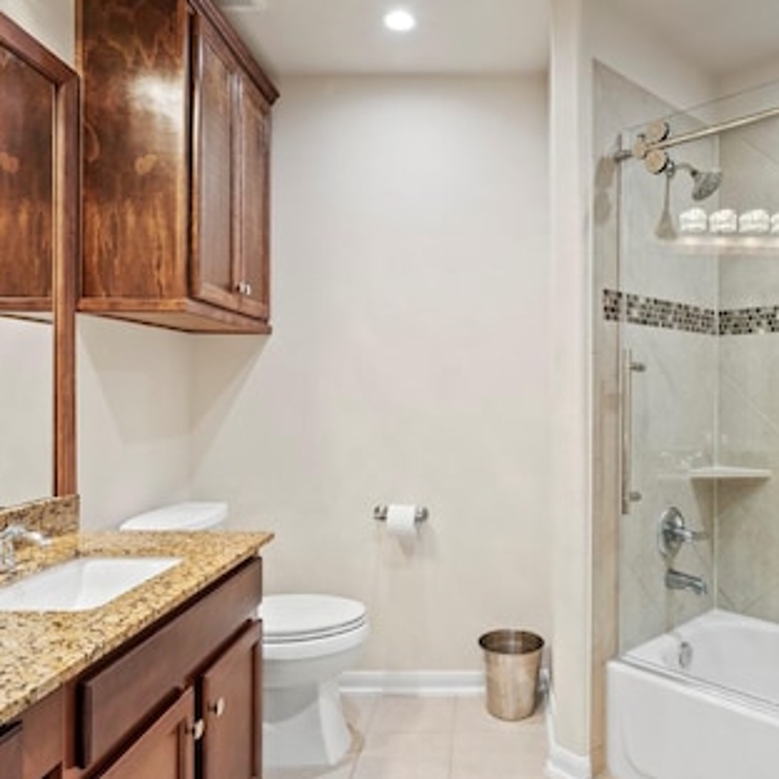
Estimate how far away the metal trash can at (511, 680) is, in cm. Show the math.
Endpoints: (510, 628), (510, 722)
True size: about 36.0 cm
Apparent size = 722 - 628 = 94 px
Focal length: about 660 px
Depth = focal length * true size / apparent size = 660 * 36.0 / 94 = 252.8 cm
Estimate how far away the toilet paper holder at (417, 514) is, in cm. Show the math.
Endpoints: (372, 513), (429, 515)
True size: about 23.4 cm
Apparent size = sqrt((429 - 372)^2 + (515 - 513)^2) = 57 px
Depth = focal length * true size / apparent size = 660 * 23.4 / 57 = 270.9 cm
